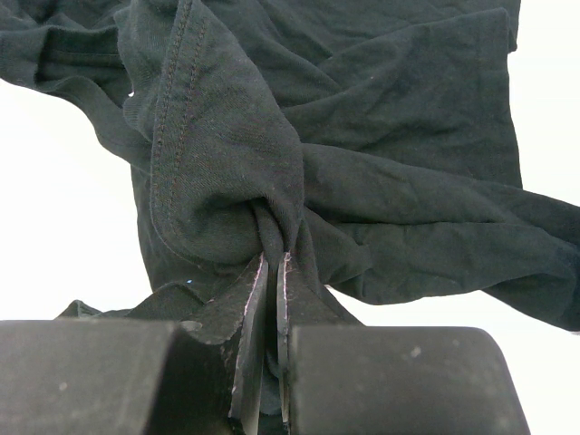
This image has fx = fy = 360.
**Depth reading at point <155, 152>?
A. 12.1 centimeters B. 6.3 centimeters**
A

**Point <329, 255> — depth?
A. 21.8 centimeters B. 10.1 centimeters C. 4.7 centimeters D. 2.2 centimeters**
A

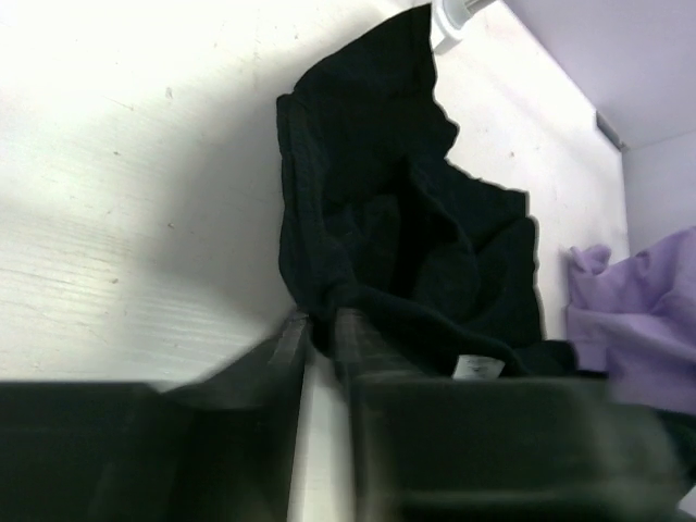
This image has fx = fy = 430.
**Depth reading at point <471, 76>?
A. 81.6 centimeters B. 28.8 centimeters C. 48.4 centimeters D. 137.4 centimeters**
C

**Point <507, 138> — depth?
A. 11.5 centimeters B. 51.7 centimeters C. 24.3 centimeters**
B

